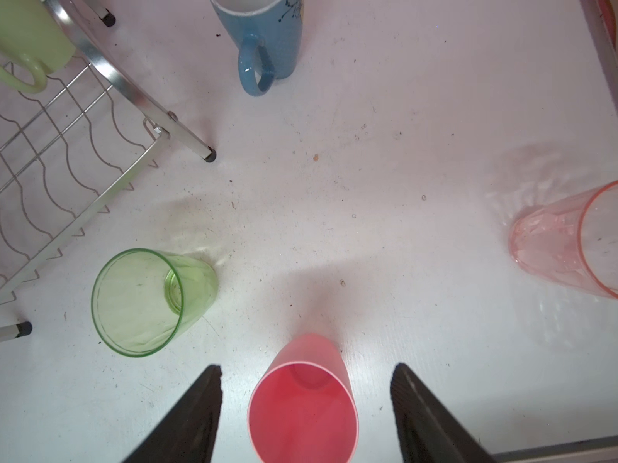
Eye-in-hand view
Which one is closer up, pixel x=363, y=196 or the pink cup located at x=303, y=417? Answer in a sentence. The pink cup located at x=303, y=417 sits closer.
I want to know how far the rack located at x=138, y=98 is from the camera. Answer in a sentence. It's about 7.7 inches away.
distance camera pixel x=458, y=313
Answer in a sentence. It's about 10.8 inches away.
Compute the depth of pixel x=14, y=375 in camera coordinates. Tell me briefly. 12.3 inches, roughly.
